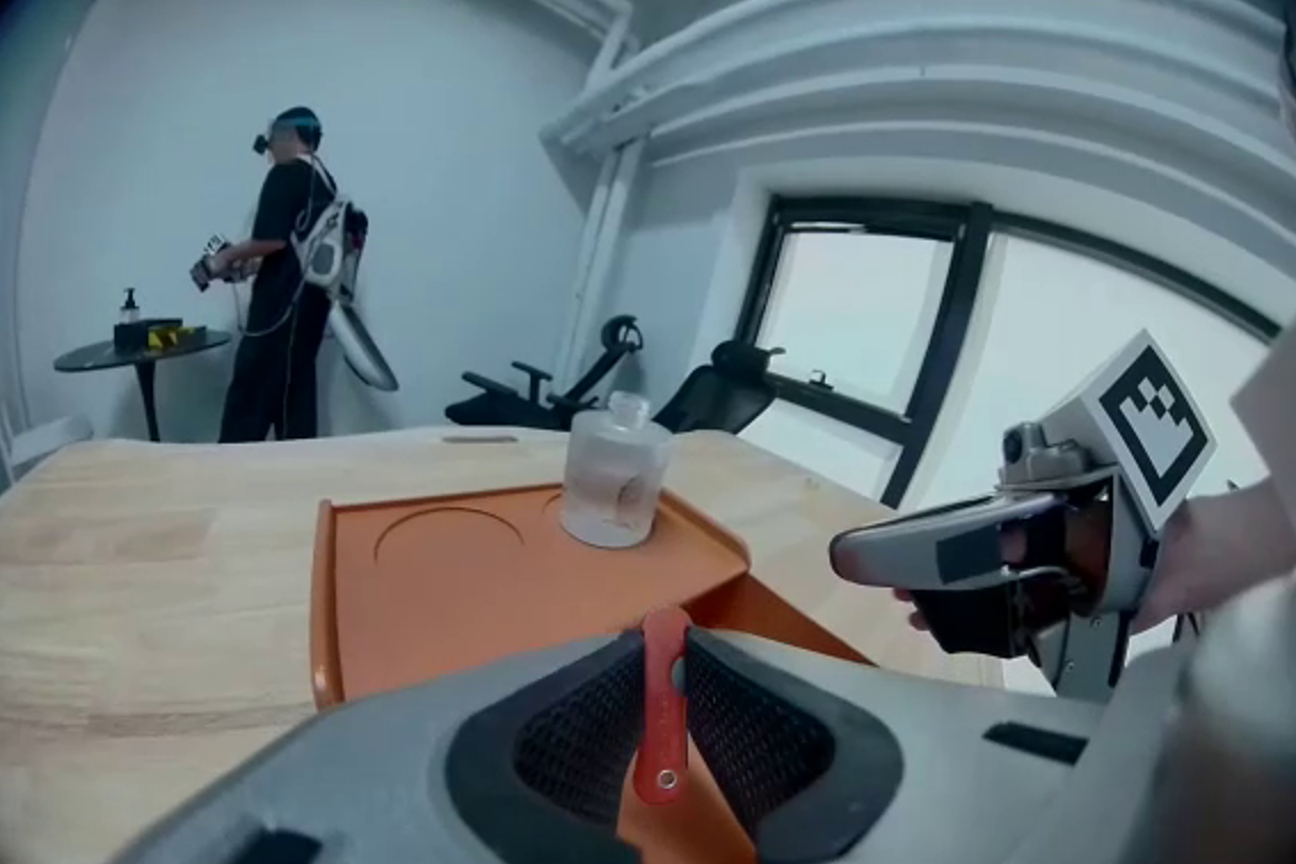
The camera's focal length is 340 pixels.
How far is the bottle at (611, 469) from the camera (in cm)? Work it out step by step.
Physical size ≈ 5.9 cm
Edge pixels: (565, 463), (662, 476)
Size in pixels = √((662 − 565)² + (476 − 463)²) = 98 px
Depth = focal length × physical size ÷ size in pixels = 340 × 5.9 ÷ 98 = 20.5 cm
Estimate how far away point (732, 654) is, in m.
0.08
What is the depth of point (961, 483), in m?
1.00
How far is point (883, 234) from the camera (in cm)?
108.8
